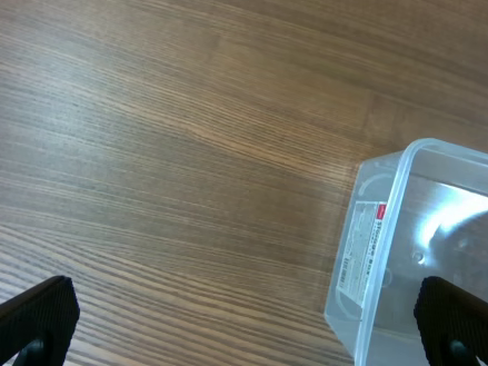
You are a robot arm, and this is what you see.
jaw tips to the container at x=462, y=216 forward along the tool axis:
23.9 centimeters
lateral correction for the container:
right
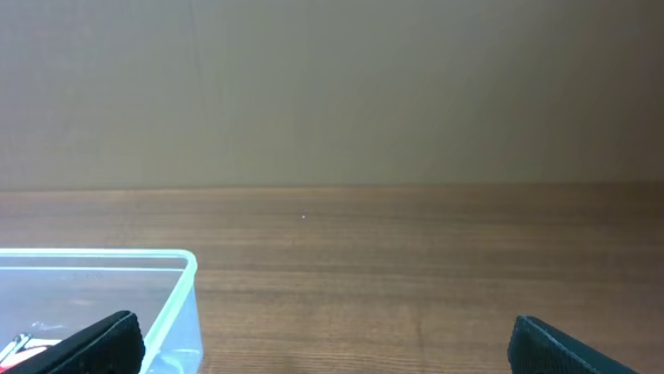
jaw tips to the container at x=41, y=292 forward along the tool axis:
18.2 centimeters
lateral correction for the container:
left
